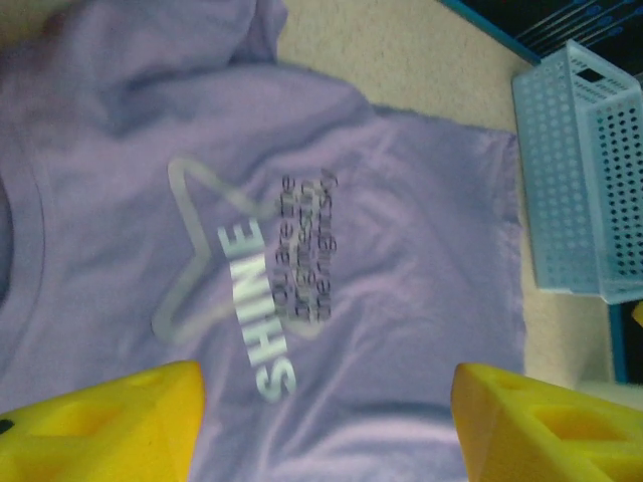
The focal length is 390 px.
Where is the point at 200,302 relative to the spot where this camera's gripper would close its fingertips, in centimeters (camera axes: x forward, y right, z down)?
(19.1, -8.9, 1.1)

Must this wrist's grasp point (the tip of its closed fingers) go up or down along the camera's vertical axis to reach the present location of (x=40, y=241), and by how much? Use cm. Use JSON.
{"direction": "up", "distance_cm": 3.4}

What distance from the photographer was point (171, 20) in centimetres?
27.2

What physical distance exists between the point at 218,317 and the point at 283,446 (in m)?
0.115

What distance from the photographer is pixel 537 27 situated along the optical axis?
58.8 cm

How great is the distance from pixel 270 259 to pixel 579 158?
1.414 feet

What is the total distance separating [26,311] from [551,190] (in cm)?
58.6

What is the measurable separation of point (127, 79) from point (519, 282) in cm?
49.8

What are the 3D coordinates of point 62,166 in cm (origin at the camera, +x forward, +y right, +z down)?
(24.7, -16.5, -4.7)

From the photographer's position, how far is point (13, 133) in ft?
0.770

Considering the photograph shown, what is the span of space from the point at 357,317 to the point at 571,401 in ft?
0.962

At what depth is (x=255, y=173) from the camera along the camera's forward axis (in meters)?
0.321

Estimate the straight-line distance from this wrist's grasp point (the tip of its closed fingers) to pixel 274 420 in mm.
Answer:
239

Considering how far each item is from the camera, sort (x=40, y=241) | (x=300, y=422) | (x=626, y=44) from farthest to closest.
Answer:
(x=626, y=44), (x=300, y=422), (x=40, y=241)

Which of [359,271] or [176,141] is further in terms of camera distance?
[359,271]

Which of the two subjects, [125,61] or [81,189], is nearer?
[81,189]

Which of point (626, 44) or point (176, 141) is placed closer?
point (176, 141)

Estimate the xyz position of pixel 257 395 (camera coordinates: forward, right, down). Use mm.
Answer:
(299, -49, 119)

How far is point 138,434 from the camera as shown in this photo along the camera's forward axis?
64 millimetres

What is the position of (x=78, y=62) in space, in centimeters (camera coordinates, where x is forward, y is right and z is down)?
(25.9, -16.2, -11.9)

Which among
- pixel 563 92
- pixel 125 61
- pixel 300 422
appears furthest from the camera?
pixel 563 92

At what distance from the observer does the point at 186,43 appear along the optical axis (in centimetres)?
28.1

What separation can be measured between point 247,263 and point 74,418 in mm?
239

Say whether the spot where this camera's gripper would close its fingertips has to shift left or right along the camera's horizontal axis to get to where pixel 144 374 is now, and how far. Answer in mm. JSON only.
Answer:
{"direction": "left", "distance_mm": 39}

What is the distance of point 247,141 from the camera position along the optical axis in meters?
0.321

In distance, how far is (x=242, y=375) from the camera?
0.965 feet

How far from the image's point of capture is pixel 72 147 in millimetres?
251
